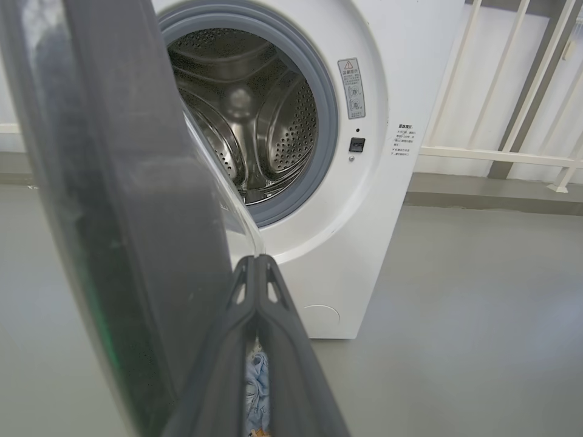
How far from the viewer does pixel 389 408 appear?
0.588 metres

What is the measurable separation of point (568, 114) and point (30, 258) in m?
2.150

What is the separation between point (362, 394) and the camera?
1.981 ft

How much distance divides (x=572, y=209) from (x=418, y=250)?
3.188ft

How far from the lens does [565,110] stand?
1.354 metres

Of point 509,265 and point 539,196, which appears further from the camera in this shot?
point 539,196

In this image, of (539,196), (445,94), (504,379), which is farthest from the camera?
(539,196)

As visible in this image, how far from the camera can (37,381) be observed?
0.527m

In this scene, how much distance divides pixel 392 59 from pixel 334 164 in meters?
0.162

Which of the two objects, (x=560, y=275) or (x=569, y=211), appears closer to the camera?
(x=560, y=275)

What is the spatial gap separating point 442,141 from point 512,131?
12.39 inches

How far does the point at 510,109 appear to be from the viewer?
1374 mm

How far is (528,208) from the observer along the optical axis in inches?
58.07

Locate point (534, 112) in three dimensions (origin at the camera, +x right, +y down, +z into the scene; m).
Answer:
(1.075, -0.470, 1.381)

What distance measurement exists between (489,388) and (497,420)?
0.070m

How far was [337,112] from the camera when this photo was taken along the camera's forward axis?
443 mm

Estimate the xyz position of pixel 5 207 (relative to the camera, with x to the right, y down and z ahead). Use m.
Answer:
(-1.070, -0.041, 1.015)

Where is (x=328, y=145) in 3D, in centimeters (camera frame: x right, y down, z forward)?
(5.7, -11.0, 46.5)

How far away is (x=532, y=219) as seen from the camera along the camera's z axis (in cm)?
138.6

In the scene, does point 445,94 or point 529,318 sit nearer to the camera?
point 529,318

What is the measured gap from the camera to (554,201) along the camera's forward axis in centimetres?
145.2

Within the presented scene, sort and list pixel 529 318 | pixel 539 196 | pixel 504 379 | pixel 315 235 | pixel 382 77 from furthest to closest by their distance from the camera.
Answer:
pixel 539 196 → pixel 529 318 → pixel 504 379 → pixel 315 235 → pixel 382 77

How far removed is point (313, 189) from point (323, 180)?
0.021 metres
